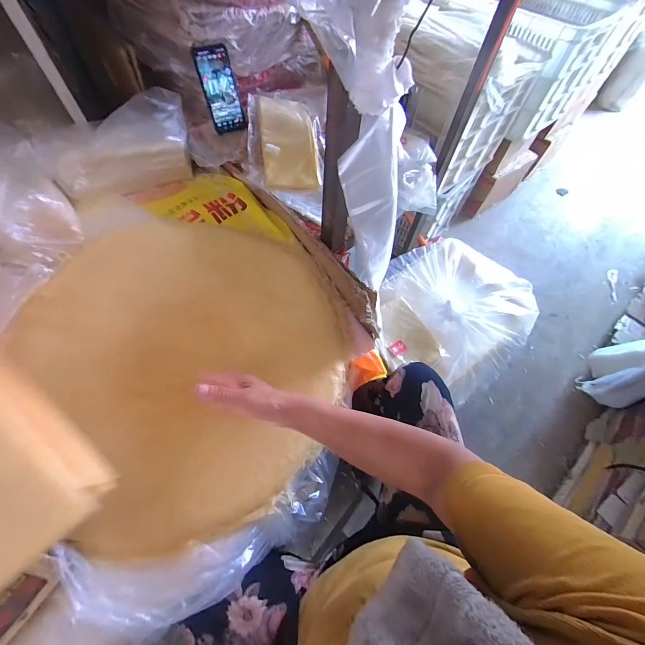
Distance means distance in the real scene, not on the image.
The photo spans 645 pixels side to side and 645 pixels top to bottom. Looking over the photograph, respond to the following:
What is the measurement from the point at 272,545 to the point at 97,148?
2.683ft

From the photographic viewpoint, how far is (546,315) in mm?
1335

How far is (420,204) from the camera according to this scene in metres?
0.697

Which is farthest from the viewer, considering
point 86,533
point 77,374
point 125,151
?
point 125,151

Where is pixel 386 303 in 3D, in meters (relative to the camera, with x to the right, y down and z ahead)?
(0.190, -0.057, 0.907)

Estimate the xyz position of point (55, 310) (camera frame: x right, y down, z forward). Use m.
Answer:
(-0.469, -0.022, 0.556)

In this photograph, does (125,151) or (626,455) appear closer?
(125,151)

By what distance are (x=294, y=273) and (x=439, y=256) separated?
0.555 metres

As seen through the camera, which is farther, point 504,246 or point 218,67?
point 504,246

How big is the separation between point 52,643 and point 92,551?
0.100 meters

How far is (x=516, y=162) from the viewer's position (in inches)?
56.61

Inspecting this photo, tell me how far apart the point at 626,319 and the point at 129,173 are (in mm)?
1725

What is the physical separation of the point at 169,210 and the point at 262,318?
0.344 meters

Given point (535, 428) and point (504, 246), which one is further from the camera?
point (504, 246)

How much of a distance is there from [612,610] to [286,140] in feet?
2.597

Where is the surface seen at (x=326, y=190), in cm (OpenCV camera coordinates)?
(0.9, -22.8, 53.5)

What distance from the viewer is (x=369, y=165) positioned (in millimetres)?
402

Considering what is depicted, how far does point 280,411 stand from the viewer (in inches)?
15.89

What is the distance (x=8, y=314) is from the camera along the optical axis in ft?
1.904

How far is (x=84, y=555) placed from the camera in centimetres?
39.5

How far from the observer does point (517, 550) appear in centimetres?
23.1

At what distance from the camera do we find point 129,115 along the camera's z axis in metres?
0.656

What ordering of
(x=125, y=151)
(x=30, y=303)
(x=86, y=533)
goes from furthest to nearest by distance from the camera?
(x=125, y=151) > (x=30, y=303) > (x=86, y=533)
